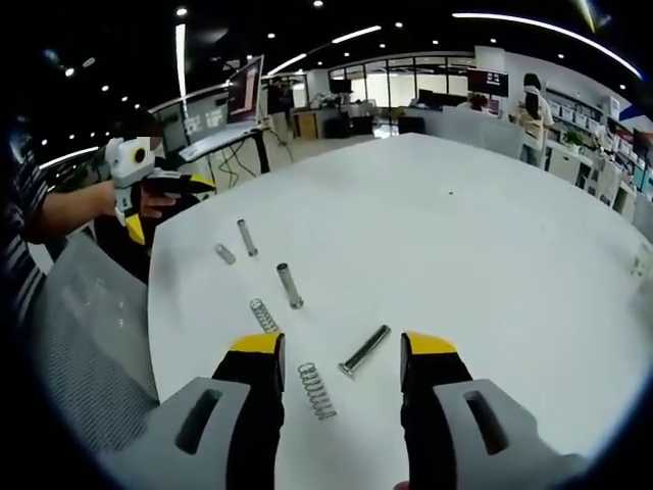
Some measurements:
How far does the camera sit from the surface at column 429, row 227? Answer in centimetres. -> Around 32.1 cm
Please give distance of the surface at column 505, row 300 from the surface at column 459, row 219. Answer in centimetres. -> Around 17.7 cm
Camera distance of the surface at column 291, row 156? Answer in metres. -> Around 3.514 m
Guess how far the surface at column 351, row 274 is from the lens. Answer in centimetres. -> Around 26.1 cm
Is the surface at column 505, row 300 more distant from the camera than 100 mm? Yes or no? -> Yes
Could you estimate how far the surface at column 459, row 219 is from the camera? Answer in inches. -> Around 12.9 in
